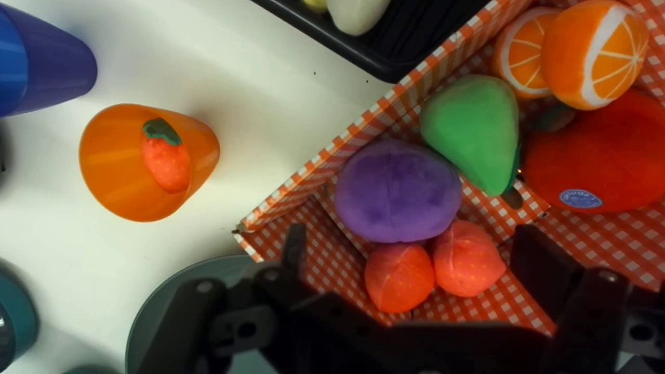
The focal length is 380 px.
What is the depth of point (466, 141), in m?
0.233
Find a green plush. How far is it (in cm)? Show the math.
Position in the image: (469, 115)
Endpoints: (441, 90), (516, 158)
Size in the image = √((516 - 441)² + (158 - 90)²) = 101 px
True size ≈ 6.5 cm
Depth = focal length · true size / size in the image = 380 · 6.5 / 101 = 24.5 cm
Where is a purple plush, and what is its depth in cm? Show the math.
Position in the image: (398, 192)
Endpoints: (338, 176), (456, 212)
Size in the image = √((456 - 338)² + (212 - 176)²) = 123 px
True size ≈ 8.2 cm
Depth = focal length · true size / size in the image = 380 · 8.2 / 123 = 25.3 cm
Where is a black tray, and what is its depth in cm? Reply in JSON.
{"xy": [419, 22], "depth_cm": 28.2}
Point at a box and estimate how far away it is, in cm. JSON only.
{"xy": [615, 240], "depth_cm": 24.2}
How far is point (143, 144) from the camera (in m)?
0.274
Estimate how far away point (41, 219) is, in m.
0.361
